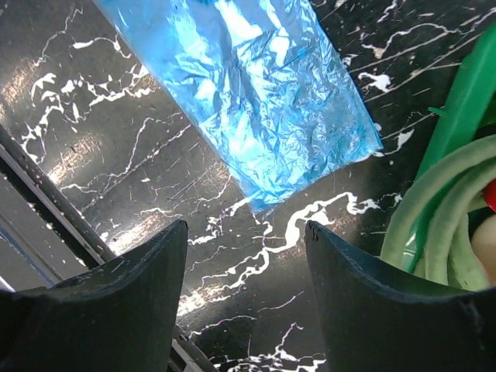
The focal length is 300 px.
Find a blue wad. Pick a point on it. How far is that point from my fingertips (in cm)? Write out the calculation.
Where the fingertips would meet: pixel (247, 228), depth ~ 14.9 cm
Blue wad: pixel (253, 71), depth ~ 21.5 cm
Forward = object depth - fingertip depth = 21.5 - 14.9 = 6.6 cm
Right of the fingertips ~ 0.4 cm
Down from the fingertips ~ -10.3 cm
Straight-line distance = sqrt(forward**2 + right**2 + down**2) = sqrt(6.6**2 + 0.4**2 + (-10.3)**2) = 12.2 cm
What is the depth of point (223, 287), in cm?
29.6
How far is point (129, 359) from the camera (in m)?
0.08
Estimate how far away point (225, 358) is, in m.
0.33
